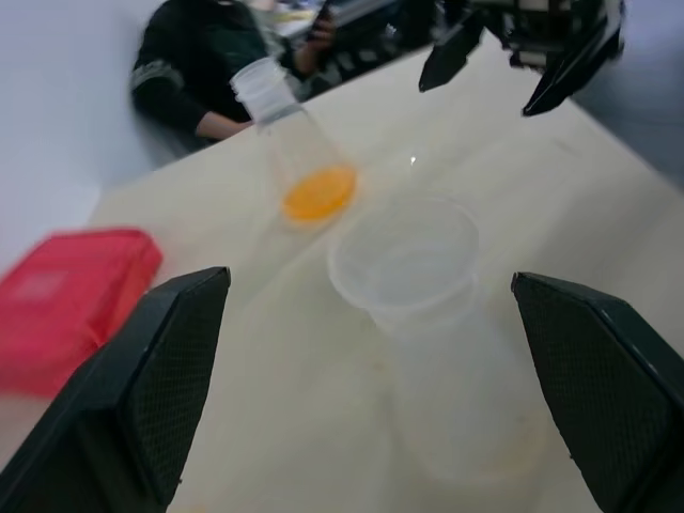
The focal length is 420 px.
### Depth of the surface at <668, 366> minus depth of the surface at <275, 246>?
Around -16.1 inches.

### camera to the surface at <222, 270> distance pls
Around 3.9 inches.

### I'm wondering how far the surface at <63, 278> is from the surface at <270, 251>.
Around 9.9 inches.

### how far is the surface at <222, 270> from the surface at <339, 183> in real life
Around 15.4 inches.

